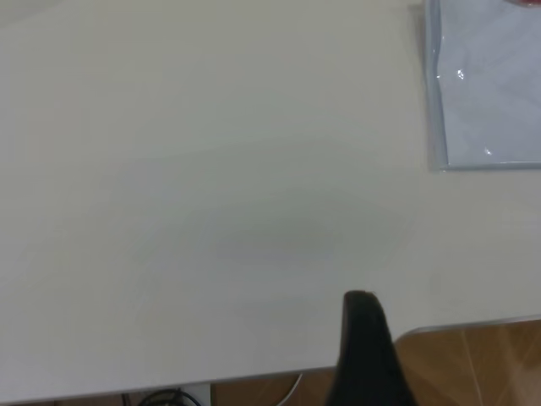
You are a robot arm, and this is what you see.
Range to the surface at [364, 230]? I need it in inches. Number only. 19.7
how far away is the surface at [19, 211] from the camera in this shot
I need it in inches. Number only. 20.5
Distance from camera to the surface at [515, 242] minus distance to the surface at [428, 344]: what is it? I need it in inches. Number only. -28.8
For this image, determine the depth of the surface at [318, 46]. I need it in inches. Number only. 23.2
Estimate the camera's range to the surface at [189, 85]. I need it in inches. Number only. 22.6
